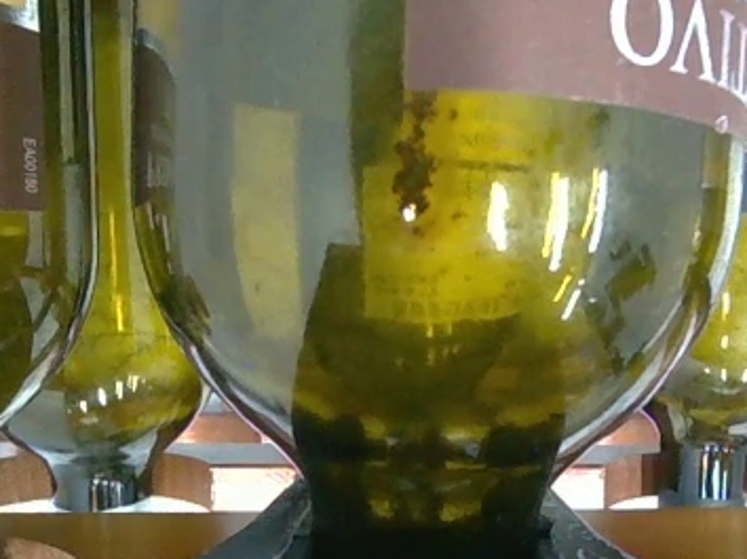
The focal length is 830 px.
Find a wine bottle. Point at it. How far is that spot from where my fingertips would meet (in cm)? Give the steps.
Where the fingertips would meet: at (423, 475), depth ≈ 14.9 cm
Wine bottle: at (442, 85), depth ≈ 8.0 cm
Forward = object depth - fingertip depth = 8.0 - 14.9 = -6.9 cm
Right of the fingertips ≈ 0.3 cm
Down from the fingertips ≈ -4.7 cm
Straight-line distance = sqrt(forward^2 + right^2 + down^2) = sqrt((-6.9)^2 + 0.3^2 + (-4.7)^2) = 8.4 cm
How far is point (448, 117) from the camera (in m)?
0.080
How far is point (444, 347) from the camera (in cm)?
8.7
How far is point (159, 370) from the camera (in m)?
0.237
